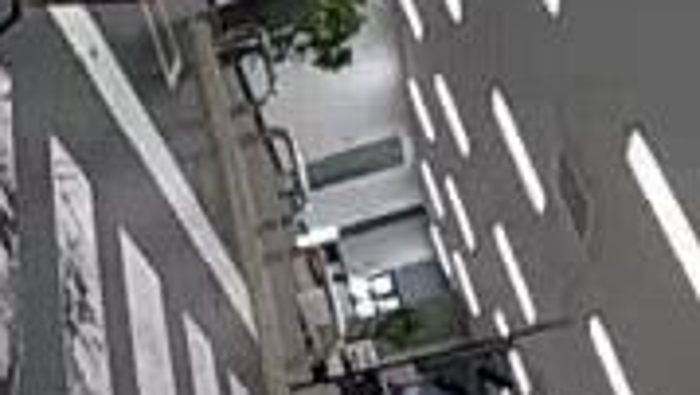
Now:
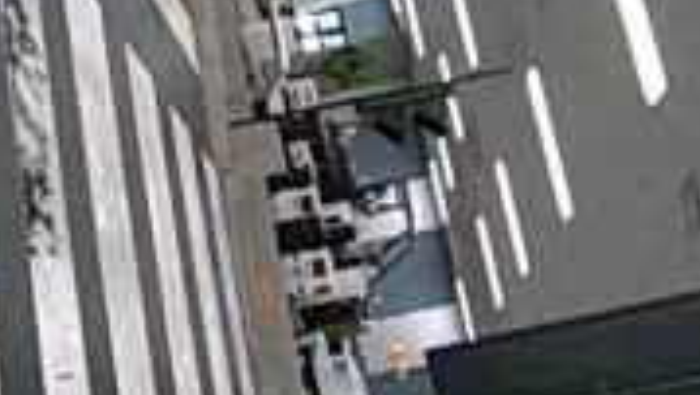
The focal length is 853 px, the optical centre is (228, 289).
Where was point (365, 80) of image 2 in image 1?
[423, 340]
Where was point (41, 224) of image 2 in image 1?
out of view
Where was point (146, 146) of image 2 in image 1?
out of view
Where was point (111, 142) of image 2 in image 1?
out of view
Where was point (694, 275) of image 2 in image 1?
out of view
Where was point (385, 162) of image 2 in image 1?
out of view
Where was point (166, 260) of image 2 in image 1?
out of view
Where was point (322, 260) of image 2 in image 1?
out of view
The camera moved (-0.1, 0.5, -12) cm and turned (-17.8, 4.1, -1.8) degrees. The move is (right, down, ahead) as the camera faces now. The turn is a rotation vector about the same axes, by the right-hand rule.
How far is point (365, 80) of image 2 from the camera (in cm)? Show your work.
Match in image 1: (423, 340)
Lens distortion: small
With the camera's turn undone = (423, 340) rotated by (17.8, -4.1, 1.8) degrees = (366, 77)
Parallax in y = 77 - 80 = -3 px, too small to triangulate
Estimated depth: about 776.1 cm
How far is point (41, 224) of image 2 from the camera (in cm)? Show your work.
Match in image 1: out of view, so can't triangulate
Estimated depth: about 300.9 cm
